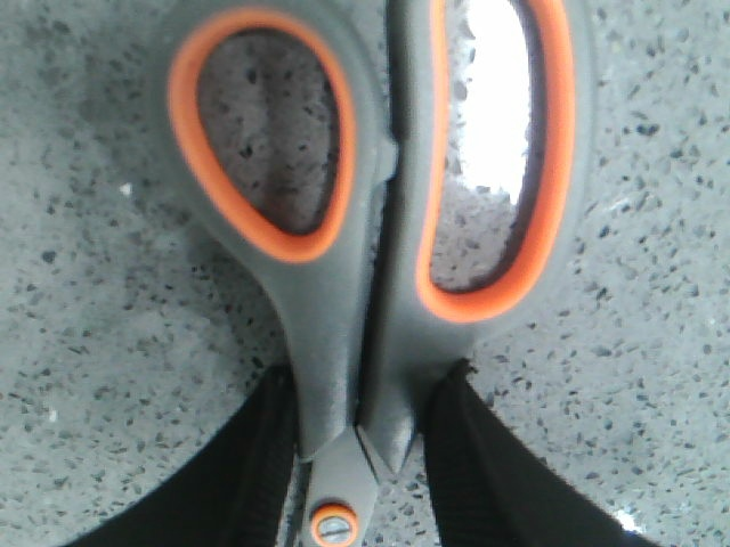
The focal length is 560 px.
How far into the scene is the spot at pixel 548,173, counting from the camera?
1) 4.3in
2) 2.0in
1) 4.3in

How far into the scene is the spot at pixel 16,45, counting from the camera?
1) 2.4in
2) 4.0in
2) 4.0in

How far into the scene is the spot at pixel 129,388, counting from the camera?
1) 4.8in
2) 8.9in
1) 4.8in

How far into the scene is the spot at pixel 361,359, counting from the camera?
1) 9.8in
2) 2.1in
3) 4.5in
3) 4.5in

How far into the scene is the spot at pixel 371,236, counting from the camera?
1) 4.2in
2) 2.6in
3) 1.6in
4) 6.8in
1) 4.2in

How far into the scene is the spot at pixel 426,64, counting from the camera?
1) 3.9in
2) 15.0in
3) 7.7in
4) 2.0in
1) 3.9in

